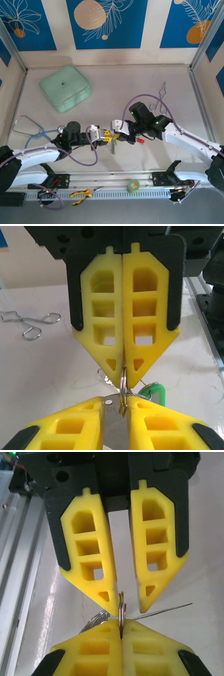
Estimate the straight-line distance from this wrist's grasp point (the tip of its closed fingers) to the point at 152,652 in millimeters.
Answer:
25

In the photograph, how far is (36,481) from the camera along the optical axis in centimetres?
9.4

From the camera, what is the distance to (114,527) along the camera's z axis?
297mm

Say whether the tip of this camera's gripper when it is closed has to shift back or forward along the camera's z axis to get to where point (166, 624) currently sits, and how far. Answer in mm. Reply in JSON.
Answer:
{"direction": "forward", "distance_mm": 145}

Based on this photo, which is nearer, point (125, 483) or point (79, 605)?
point (125, 483)

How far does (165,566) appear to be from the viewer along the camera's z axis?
0.091 meters

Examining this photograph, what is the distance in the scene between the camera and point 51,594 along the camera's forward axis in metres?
0.255

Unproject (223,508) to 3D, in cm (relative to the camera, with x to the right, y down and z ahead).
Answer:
(19.7, -9.7, 31.2)

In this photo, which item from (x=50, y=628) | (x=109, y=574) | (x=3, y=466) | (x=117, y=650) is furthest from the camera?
(x=3, y=466)

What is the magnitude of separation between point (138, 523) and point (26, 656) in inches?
8.85

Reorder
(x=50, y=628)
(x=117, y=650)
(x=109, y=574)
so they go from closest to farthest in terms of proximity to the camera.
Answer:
(x=117, y=650) → (x=109, y=574) → (x=50, y=628)

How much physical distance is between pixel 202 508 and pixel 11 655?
1.179 feet

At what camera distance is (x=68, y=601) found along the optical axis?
0.825 feet

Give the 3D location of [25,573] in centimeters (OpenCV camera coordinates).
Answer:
(-12.4, 1.4, 26.7)

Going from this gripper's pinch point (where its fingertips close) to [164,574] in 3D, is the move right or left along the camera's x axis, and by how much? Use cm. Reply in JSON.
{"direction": "right", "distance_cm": 2.1}

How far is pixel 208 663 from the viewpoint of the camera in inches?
8.67

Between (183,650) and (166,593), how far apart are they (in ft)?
0.658

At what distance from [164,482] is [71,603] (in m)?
0.206

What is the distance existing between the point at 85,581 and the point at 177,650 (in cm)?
5.1

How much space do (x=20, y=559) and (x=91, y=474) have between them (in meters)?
0.231

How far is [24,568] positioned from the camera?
10.65 inches

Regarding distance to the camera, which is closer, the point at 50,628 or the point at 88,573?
the point at 88,573

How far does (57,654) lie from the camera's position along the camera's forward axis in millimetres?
61

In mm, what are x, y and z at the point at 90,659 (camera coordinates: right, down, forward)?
(-7, 31, 59)

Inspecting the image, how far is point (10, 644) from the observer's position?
231 mm

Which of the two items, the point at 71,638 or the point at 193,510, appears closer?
the point at 71,638

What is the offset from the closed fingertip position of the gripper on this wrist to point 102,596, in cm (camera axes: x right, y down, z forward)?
(-1.0, -1.7, 0.0)
